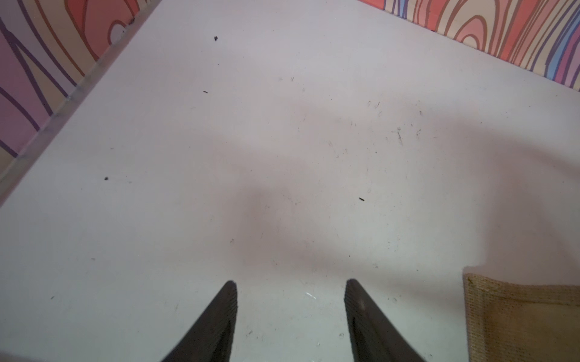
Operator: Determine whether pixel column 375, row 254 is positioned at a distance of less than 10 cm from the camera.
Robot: No
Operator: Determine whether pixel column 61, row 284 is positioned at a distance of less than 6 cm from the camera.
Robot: No
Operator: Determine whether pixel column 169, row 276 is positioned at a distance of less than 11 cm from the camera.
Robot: No
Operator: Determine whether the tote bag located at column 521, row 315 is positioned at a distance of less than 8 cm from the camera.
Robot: No
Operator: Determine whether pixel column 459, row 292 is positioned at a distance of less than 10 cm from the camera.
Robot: No
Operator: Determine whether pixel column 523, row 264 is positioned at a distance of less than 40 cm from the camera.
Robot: Yes
